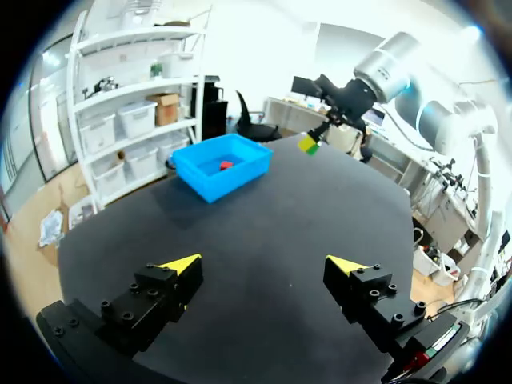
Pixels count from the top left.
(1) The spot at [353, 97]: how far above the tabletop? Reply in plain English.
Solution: Its height is 28.1 cm.
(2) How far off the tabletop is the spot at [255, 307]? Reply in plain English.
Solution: It's 0.0 cm up.
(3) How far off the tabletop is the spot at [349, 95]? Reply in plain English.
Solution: It's 28.2 cm up.
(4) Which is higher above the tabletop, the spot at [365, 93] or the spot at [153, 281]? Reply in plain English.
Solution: It's the spot at [365, 93].
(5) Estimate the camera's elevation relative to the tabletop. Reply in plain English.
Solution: It's 26.4 cm up.
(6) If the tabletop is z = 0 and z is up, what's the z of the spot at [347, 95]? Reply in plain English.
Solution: It's 28.0 cm up.
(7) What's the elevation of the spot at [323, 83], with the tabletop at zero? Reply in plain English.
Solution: Its height is 28.8 cm.
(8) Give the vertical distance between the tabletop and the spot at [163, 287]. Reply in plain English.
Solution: Its height is 18.6 cm.
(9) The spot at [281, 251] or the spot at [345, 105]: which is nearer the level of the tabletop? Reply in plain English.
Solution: It's the spot at [281, 251].
